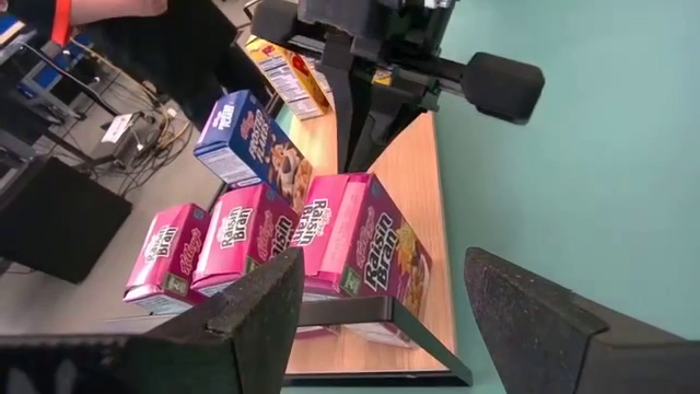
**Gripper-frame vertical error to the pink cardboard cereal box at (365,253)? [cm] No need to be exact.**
4 down

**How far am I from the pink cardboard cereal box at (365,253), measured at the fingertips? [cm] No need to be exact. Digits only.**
8

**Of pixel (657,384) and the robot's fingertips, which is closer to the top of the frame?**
the robot's fingertips

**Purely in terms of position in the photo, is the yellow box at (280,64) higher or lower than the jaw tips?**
higher

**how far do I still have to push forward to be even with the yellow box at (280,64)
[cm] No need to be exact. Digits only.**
35

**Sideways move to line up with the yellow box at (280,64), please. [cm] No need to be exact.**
10 left

